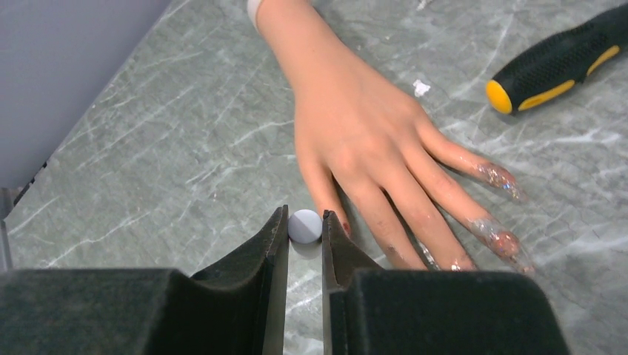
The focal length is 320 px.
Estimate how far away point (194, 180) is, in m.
0.287
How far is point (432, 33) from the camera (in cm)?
22.4
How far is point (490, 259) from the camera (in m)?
0.172
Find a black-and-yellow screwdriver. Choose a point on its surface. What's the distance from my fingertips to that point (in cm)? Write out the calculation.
Where the fingertips would meet: at (307, 216), depth ≈ 14.9 cm
Black-and-yellow screwdriver: at (557, 63), depth ≈ 15.8 cm
Forward = object depth − fingertip depth = 15.8 − 14.9 = 0.9 cm
Right of the fingertips ≈ 12.4 cm
Down from the fingertips ≈ -7.5 cm
Distance = √(forward² + right² + down²) = √(0.9² + 12.4² + (-7.5)²) = 14.5 cm
